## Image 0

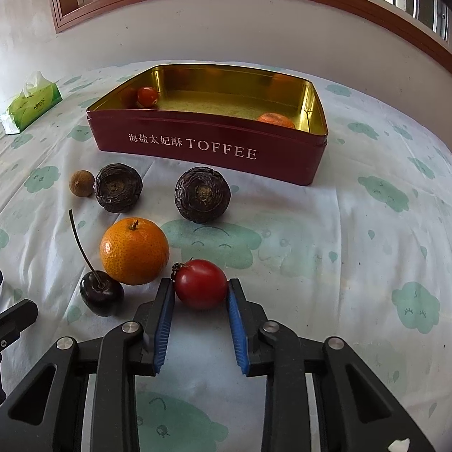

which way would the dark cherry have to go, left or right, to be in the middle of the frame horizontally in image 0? Right
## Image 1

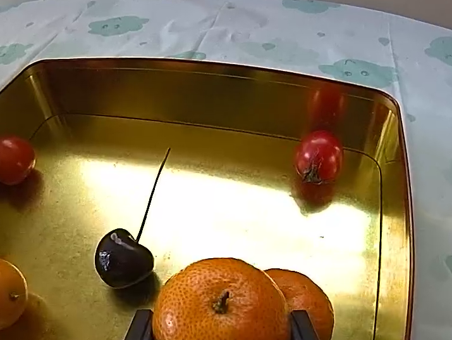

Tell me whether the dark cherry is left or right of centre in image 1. Left
